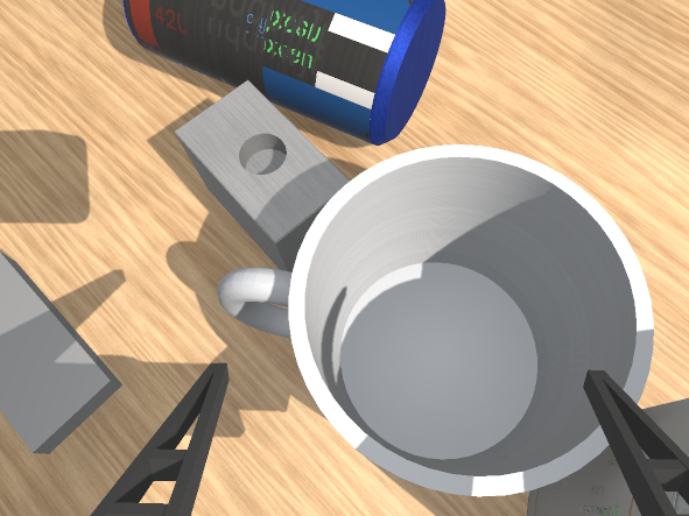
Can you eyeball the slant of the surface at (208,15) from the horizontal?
50°
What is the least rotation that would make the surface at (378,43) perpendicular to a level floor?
61°
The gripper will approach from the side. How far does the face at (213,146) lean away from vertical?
90°
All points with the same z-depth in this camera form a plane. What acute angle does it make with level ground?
21°
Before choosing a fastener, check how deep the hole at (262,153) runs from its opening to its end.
1.1 cm
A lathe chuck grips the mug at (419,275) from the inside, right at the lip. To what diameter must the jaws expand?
8.3 cm
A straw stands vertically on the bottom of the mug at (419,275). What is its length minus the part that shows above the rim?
7.3 cm
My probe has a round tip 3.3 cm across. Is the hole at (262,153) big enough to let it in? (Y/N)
N
